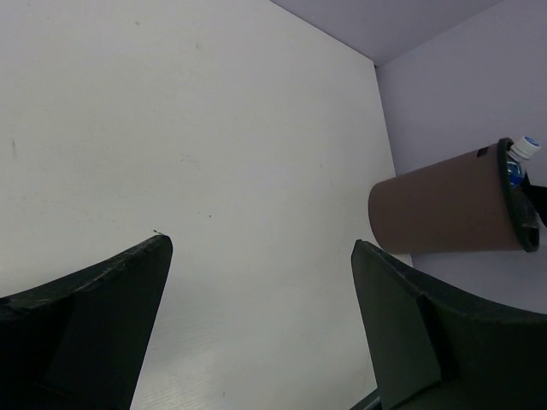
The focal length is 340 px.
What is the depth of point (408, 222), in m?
0.615
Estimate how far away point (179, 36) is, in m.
0.434
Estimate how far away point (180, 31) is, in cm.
43.8
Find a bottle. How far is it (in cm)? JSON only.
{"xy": [521, 151], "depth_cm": 50.6}
